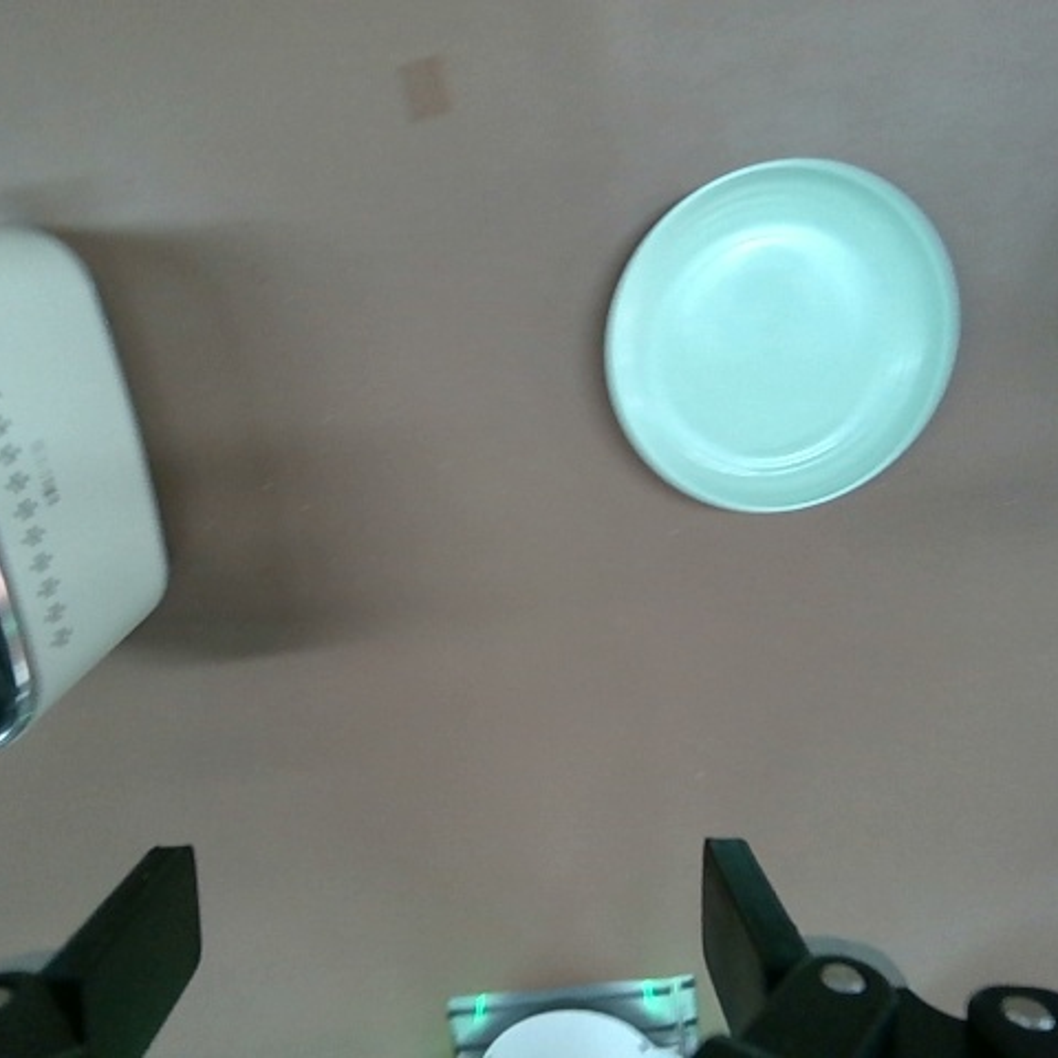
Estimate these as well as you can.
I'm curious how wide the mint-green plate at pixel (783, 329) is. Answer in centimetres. 20.2 centimeters.
